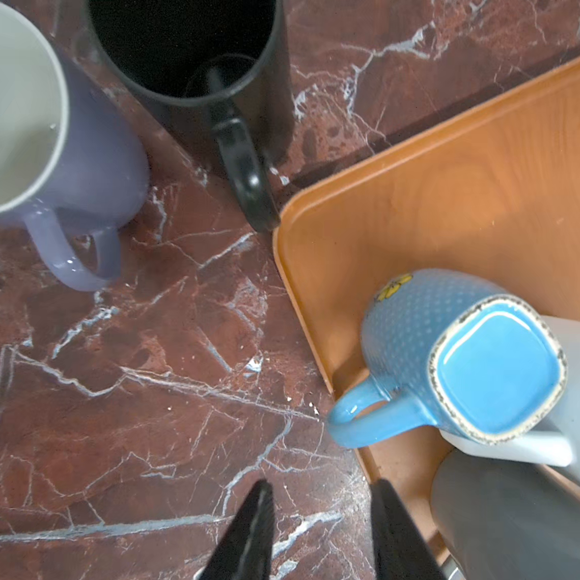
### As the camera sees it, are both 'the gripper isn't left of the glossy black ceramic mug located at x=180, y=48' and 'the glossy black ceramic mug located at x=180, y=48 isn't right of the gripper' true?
yes

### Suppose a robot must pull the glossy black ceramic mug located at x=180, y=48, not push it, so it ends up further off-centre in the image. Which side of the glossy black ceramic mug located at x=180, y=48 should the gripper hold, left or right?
left

